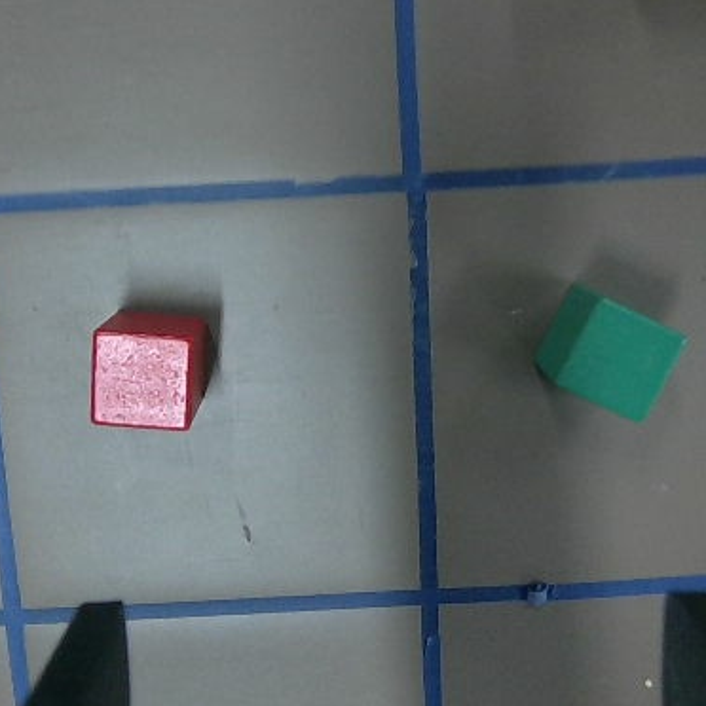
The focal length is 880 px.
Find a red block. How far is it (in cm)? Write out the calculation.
Location: (152, 357)
Endpoints: (93, 365), (208, 375)
Size in the image = √((208 − 93)² + (375 − 365)²) = 115 px
True size ≈ 6.3 cm
Depth = focal length × true size ÷ size in the image = 880 × 6.3 ÷ 115 = 48.2 cm
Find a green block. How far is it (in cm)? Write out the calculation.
Location: (608, 353)
Endpoints: (551, 327), (664, 380)
Size in the image = √((664 − 551)² + (380 − 327)²) = 125 px
True size ≈ 6.2 cm
Depth = focal length × true size ÷ size in the image = 880 × 6.2 ÷ 125 = 43.6 cm
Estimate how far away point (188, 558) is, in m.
0.51
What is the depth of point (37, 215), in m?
0.48
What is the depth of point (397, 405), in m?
0.50
